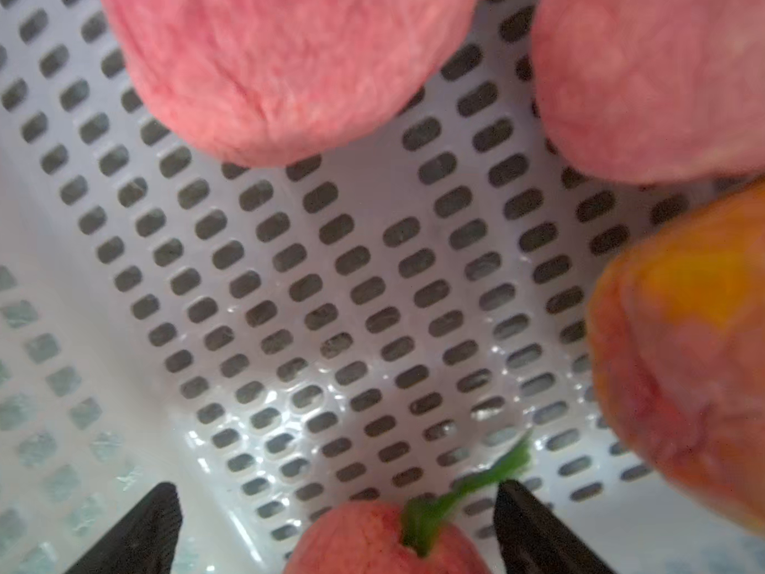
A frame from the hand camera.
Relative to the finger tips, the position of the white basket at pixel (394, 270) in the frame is higher.
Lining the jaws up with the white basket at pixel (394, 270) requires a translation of 2 centimetres right and 5 centimetres up.
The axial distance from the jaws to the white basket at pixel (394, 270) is 4 centimetres.
